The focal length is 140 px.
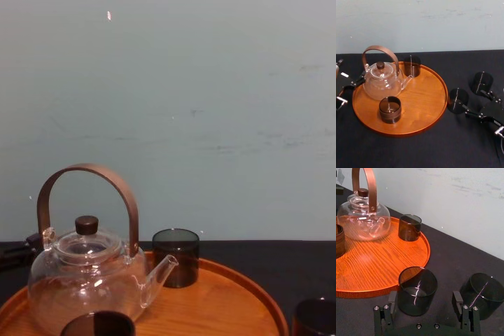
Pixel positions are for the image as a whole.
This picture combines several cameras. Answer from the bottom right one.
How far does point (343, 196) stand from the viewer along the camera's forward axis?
2.111 ft

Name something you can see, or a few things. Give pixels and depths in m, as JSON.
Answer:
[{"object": "round orange-brown tray", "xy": [377, 269], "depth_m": 0.301}]

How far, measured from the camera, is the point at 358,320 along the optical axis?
0.213 metres

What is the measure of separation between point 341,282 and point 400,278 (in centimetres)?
12.0

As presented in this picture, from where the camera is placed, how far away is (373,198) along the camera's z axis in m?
0.318

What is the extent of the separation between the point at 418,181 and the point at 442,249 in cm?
27.1

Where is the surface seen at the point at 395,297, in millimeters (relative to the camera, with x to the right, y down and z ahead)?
(-29, 54, 163)

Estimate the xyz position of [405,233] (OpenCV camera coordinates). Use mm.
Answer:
(-42, -54, 401)

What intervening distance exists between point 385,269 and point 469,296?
181 millimetres

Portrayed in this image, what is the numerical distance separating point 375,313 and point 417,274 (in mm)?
126

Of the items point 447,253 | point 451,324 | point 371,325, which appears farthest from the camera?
point 447,253

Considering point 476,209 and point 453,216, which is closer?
point 476,209

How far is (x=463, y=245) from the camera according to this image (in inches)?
18.15

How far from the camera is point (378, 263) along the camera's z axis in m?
0.320

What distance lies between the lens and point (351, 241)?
36.5 cm

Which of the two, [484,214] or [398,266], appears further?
[484,214]

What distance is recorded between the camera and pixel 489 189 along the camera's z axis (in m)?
0.387

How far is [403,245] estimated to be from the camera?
0.394 m
